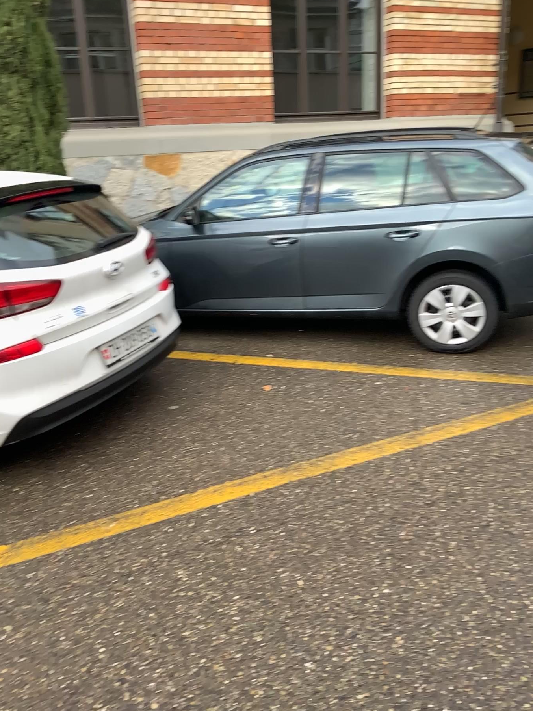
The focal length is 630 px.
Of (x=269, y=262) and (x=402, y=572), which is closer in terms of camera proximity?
(x=402, y=572)

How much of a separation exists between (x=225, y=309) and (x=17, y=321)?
217 cm

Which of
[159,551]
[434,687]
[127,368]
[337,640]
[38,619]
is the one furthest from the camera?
[127,368]

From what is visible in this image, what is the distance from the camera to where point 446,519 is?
2.59 meters

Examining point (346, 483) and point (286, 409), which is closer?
point (346, 483)

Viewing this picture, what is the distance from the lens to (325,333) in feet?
15.9

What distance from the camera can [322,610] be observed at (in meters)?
2.16

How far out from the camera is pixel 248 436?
134 inches

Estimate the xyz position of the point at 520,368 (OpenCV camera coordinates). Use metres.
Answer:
(1.62, 0.08, 4.00)

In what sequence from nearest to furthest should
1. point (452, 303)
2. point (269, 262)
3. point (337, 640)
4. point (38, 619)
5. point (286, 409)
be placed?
point (337, 640) < point (38, 619) < point (286, 409) < point (452, 303) < point (269, 262)

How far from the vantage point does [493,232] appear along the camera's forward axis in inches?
163

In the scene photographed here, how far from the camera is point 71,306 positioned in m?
3.07

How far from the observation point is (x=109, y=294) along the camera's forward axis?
3272mm

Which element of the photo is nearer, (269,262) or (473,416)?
(473,416)

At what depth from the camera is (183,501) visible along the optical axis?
284 centimetres

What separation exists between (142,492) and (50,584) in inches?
25.7

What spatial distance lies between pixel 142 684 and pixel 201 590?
0.42 metres

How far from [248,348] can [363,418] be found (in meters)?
1.41

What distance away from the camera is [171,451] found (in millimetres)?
3305

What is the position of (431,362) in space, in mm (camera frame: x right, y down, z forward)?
(1107, 49, 4206)

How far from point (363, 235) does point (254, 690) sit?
10.4 feet

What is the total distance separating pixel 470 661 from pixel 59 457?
7.34ft

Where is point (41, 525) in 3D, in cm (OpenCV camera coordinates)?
(-97, 74, 274)
